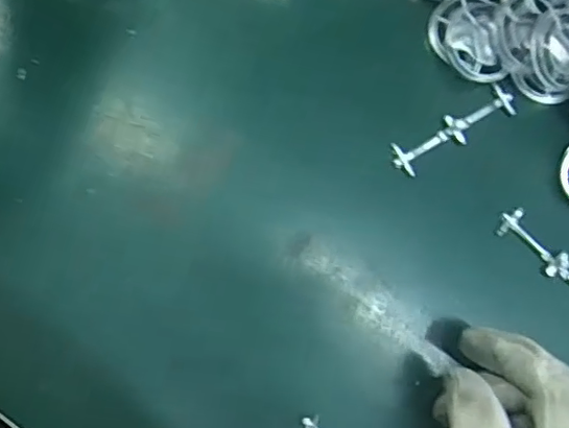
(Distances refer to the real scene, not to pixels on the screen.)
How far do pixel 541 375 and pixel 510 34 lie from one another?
0.555 ft

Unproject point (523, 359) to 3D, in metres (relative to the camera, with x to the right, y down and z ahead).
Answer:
(0.102, 0.062, 0.261)

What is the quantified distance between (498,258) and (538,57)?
4.10 inches

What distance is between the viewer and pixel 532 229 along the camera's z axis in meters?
0.318

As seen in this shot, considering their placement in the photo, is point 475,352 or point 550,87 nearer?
point 475,352

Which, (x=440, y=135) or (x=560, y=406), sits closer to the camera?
(x=560, y=406)

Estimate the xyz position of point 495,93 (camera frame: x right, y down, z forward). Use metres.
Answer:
(0.111, -0.064, 0.327)

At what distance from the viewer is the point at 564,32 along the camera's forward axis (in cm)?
31.3

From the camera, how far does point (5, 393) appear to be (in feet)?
0.989

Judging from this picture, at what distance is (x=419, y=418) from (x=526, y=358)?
78 millimetres

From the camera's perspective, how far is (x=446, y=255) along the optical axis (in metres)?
0.335

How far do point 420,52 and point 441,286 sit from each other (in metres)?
0.130

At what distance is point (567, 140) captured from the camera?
32.2 cm

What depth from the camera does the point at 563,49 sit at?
0.313m

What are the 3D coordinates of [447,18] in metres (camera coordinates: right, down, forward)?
(0.085, -0.103, 0.325)

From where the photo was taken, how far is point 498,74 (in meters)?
0.322

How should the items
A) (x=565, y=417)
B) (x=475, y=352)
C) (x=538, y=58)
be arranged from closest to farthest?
(x=565, y=417), (x=475, y=352), (x=538, y=58)

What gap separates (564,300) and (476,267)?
47 mm

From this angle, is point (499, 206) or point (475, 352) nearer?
point (475, 352)

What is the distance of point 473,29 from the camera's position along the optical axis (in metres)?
0.318

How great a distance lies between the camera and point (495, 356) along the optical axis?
0.272 m

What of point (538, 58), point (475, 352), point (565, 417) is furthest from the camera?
point (538, 58)

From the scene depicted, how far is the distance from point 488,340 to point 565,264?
7.0cm
